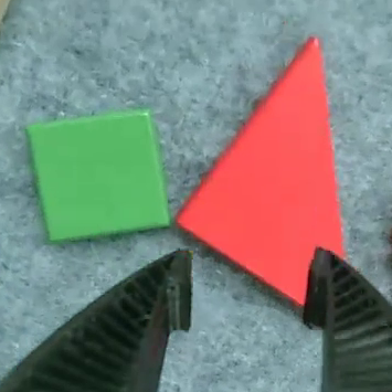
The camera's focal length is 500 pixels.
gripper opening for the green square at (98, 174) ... 4 cm.
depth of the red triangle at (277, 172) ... 15 cm.
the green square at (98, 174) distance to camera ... 14 cm.
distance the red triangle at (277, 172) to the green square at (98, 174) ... 5 cm.
